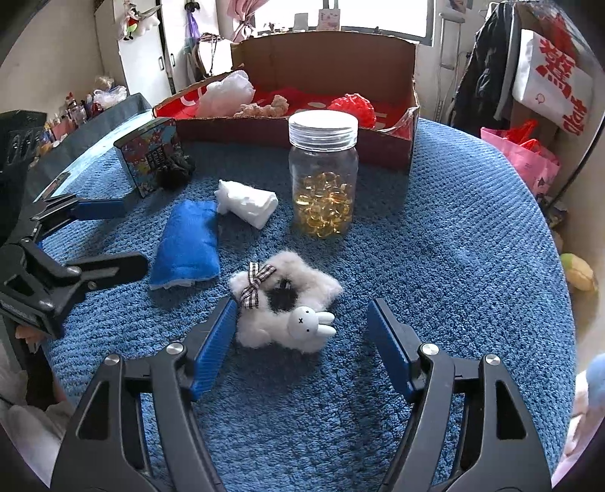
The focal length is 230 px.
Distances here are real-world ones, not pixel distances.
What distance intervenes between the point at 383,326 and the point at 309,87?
0.472m

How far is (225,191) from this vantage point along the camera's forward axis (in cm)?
16.9

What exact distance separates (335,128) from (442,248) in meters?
0.115

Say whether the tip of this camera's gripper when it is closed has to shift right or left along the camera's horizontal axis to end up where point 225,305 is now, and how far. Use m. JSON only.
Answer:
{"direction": "left", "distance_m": 0.038}

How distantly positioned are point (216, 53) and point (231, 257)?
209.2cm

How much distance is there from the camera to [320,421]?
0.288 ft

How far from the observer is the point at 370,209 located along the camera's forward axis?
18.1cm

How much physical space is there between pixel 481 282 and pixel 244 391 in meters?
0.167

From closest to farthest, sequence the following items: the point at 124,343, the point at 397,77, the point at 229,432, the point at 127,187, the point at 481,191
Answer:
the point at 229,432 → the point at 124,343 → the point at 481,191 → the point at 127,187 → the point at 397,77

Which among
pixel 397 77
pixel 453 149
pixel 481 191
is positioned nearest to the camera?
pixel 481 191

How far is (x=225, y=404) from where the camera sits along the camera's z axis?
0.093 meters

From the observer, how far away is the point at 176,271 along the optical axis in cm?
13.2

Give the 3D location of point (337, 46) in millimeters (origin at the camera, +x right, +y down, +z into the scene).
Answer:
(69, -360, 316)

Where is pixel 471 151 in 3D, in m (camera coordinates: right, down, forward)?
(0.255, -0.135, 0.262)

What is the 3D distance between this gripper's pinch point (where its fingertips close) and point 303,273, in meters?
0.019

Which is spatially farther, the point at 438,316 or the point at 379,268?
the point at 379,268

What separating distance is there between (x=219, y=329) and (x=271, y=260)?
55mm

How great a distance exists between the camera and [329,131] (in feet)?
0.371

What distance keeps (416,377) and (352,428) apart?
2.02 inches

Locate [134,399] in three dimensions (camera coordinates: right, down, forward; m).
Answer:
(-0.059, 0.056, 0.052)

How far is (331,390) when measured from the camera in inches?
3.86

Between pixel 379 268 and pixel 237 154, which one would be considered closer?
pixel 379 268

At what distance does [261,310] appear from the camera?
0.116 m

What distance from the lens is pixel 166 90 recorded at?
1.345 meters

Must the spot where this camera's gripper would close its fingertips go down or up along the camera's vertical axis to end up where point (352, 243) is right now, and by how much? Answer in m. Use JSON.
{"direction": "up", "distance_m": 0.035}

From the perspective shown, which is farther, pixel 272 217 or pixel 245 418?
pixel 272 217

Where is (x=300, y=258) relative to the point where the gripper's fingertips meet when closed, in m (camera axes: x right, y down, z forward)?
(-0.001, -0.026, 0.010)
